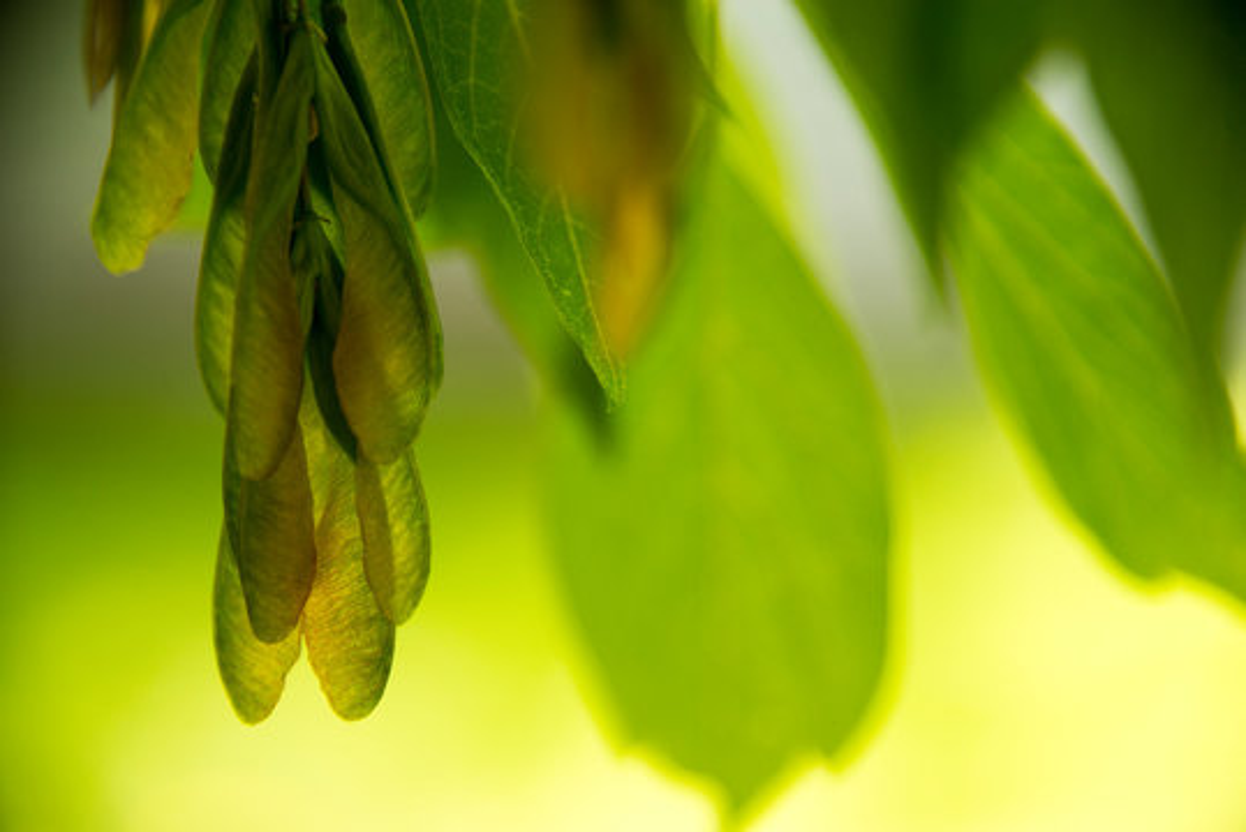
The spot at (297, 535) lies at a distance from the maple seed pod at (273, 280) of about 1.9 cm.
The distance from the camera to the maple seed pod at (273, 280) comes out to 14.1 cm.
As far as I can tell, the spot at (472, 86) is 15.9 cm from the camera.
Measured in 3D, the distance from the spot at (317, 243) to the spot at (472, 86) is 2.1 cm.
